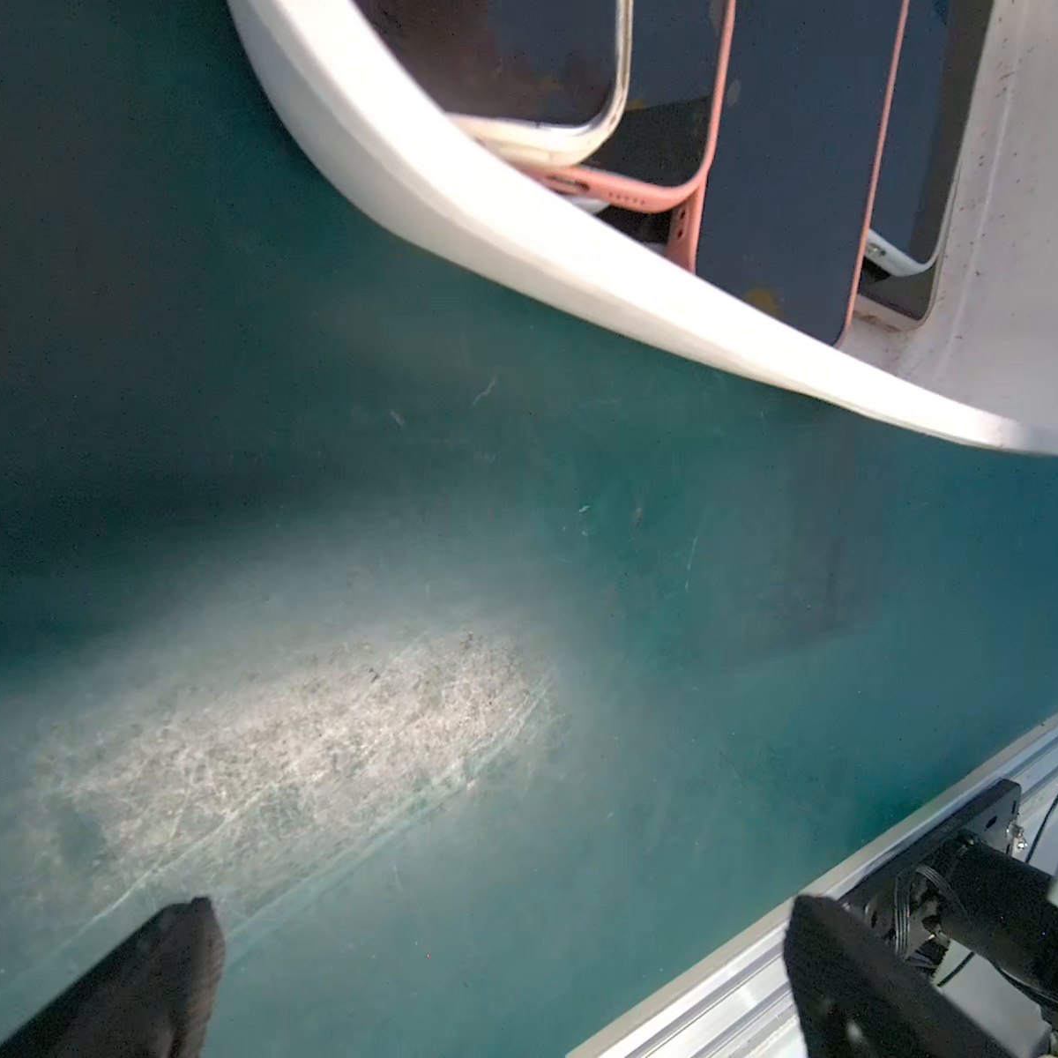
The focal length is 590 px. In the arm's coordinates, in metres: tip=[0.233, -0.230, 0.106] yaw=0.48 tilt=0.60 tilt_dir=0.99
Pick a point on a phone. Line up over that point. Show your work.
Phone: at (525, 68)
Going straight down, the gripper lands at: (343, 700)
Offset right in the image ≈ 0.031 m
Offset up in the image ≈ 0.138 m
Image right, in the arm's axes = (cos(yaw), sin(yaw)) = (cos(0.48), sin(0.48)) = (0.887, 0.462)
Image up, in the arm's axes = (-sin(yaw), cos(yaw)) = (-0.462, 0.887)
Move = offset right * image right + offset up * image up = 0.031 * (0.887, 0.462) + 0.138 * (-0.462, 0.887) = (-0.036, 0.137) m
New position = tip + move = (0.233, -0.230) + (-0.036, 0.137) = (0.197, -0.093) m
Distance to move = sqrt((-0.036)^2 + 0.137^2) = 0.142 m
Lined up before the move (within 0.02 m)? 0.142 >= 0.02, so no
